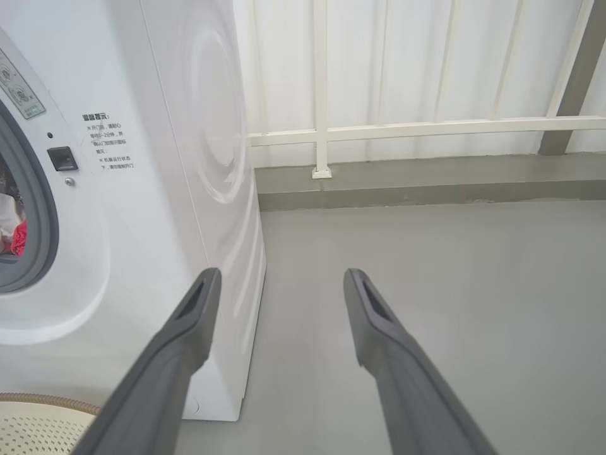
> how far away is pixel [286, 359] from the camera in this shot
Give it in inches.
About 24.3 inches from the camera.
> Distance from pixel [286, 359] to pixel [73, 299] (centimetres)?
About 40.8 centimetres, straight-line.
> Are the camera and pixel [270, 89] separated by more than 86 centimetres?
Yes
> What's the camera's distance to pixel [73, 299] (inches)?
14.2 inches.
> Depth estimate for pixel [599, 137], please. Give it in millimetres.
Around 1297 millimetres.
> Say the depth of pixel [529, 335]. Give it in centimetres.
Its depth is about 65.4 centimetres.
